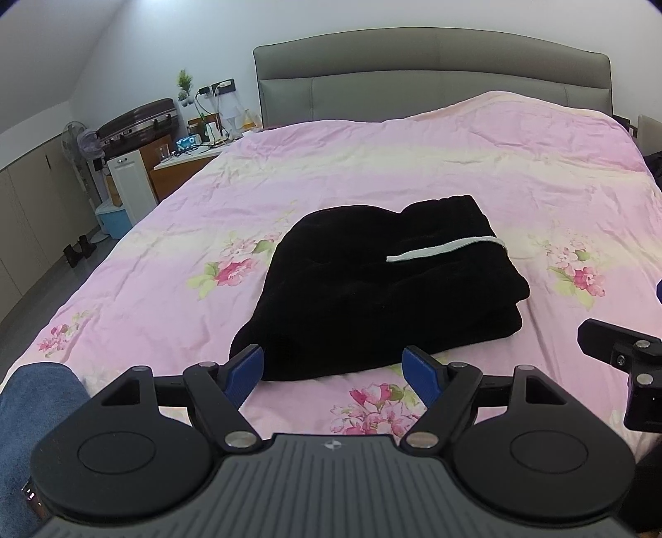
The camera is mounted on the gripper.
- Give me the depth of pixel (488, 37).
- Maybe 98.5 cm.
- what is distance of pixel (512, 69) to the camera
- About 102.8 cm.
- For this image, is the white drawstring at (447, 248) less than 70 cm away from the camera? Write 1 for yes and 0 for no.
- 1
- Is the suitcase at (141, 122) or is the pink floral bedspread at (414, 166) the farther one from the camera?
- The suitcase is farther.
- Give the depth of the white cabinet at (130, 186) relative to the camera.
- I'd say 155.9 cm.
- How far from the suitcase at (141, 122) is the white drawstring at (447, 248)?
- ~191.3 cm
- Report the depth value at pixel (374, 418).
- I'd say 29.5 cm.
